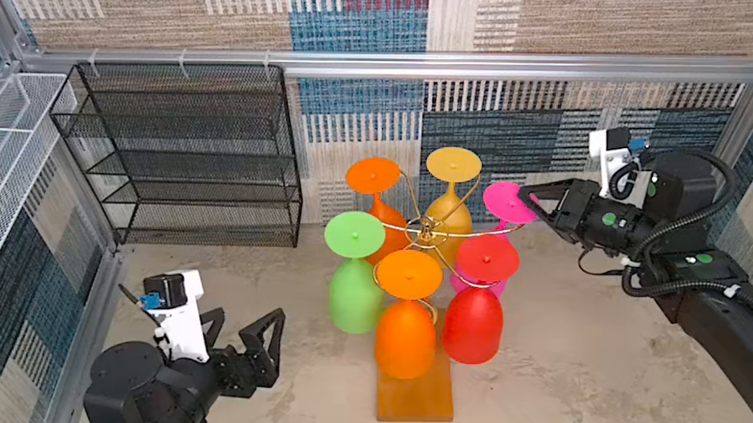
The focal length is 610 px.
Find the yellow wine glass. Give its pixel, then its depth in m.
(451, 223), 0.899 m
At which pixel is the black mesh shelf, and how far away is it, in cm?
(174, 154), 112.6 cm
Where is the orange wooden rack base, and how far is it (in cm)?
(429, 398), 97.0 cm
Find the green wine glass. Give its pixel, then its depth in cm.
(354, 237), 75.2 cm
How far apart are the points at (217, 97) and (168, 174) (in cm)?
21.0
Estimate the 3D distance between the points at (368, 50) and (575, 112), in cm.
39.2
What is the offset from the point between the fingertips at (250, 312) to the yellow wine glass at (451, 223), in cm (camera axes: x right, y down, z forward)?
25.5, -12.3, 19.9
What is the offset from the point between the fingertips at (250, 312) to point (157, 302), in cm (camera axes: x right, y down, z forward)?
-6.2, -1.4, -12.6
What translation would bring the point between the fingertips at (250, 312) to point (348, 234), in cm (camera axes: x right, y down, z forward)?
11.1, -9.4, 5.4
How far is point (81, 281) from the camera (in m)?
1.166
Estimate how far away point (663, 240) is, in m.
0.650
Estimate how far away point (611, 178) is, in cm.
72.8
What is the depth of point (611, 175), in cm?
73.0
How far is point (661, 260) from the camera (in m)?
0.644
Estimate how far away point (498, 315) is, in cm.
80.5
